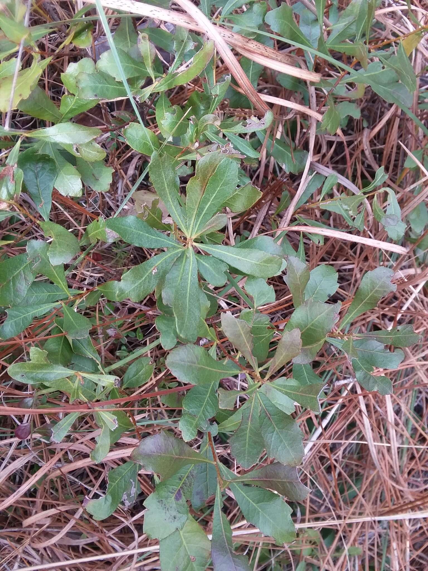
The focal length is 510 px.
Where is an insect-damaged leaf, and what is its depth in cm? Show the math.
Pixel: (277, 481)
Edges: (234, 476), (308, 488)
Apparent size = sqrt((308 - 234)^2 + (488 - 476)^2) = 75 px
True size: about 4.9 cm
Distance = focal length * true size / apparent size = 510 * 4.9 / 75 = 33.3 cm
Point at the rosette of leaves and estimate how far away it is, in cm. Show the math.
Pixel: (191, 246)
Edges: (165, 345), (219, 150)
Apparent size = sqrt((219 - 165)^2 + (345 - 150)^2) = 202 px
True size: about 12.1 cm
Distance = focal length * true size / apparent size = 510 * 12.1 / 202 = 30.5 cm
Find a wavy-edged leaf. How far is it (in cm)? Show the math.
Pixel: (165, 454)
Edges: (132, 451), (210, 461)
Apparent size = sqrt((210 - 132)^2 + (461 - 451)^2) = 79 px
True size: about 5.0 cm
Distance = focal length * true size / apparent size = 510 * 5.0 / 79 = 32.3 cm
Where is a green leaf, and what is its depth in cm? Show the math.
Pixel: (186, 295)
Edges: (186, 250), (187, 340)
Apparent size = sqrt((187 - 186)^2 + (340 - 250)^2) = 90 px
True size: about 5.2 cm
Distance = focal length * true size / apparent size = 510 * 5.2 / 90 = 29.5 cm
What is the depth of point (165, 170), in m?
0.30
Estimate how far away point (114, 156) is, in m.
0.42
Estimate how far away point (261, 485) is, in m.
0.34
